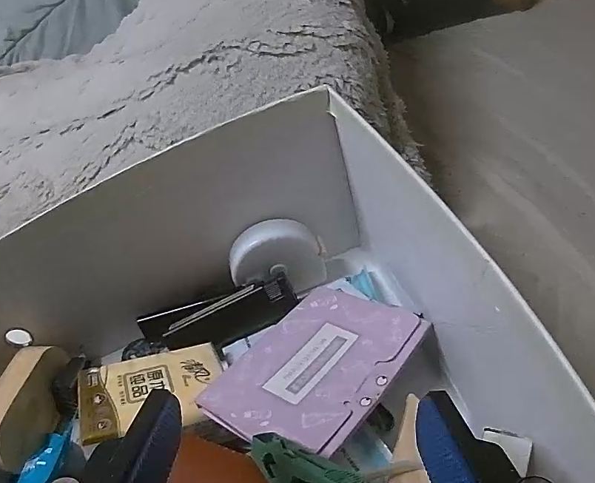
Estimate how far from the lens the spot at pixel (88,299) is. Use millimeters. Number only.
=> 242
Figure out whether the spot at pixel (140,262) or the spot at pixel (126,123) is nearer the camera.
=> spot at pixel (140,262)
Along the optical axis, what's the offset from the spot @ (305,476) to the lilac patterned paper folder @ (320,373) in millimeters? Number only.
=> 56
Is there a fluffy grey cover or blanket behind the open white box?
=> Yes, a fluffy grey cover lies behind the white box.
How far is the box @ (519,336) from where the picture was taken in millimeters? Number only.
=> 114
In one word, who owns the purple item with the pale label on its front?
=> Unknown
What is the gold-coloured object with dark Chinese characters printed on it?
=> It is a small gold packet or box with Chinese writing on it.
